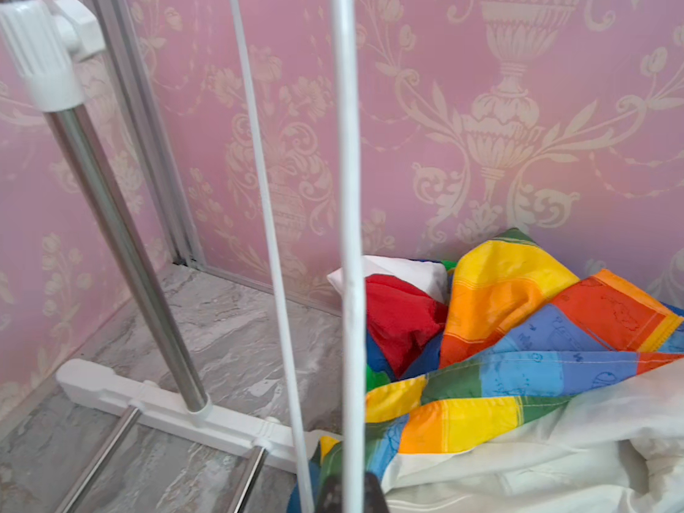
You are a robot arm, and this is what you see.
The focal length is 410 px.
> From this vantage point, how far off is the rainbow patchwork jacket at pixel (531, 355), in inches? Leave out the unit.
12.0
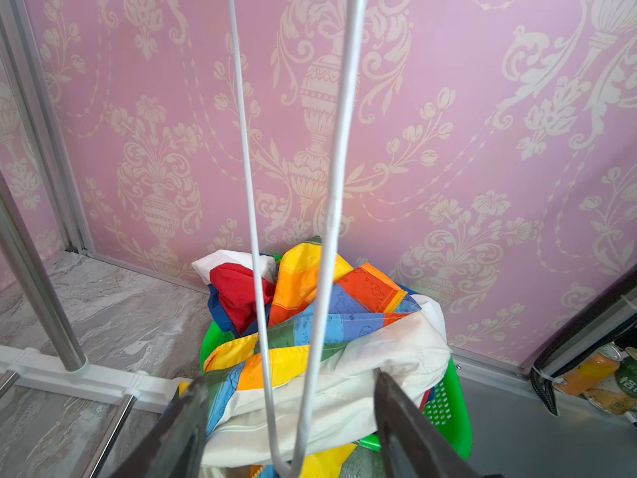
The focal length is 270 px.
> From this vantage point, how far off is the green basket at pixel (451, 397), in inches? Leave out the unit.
16.1
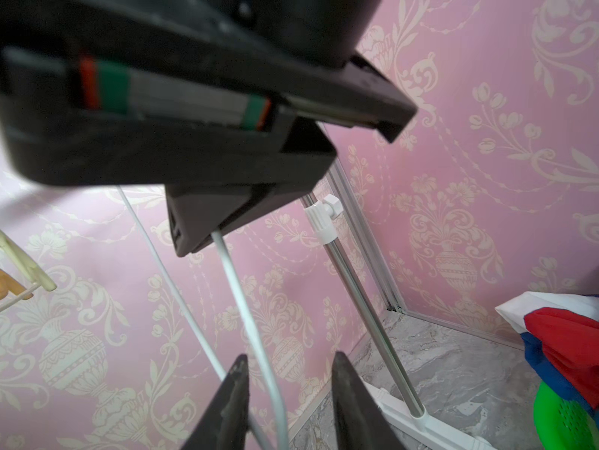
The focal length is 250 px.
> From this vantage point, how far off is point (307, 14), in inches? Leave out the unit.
1.8
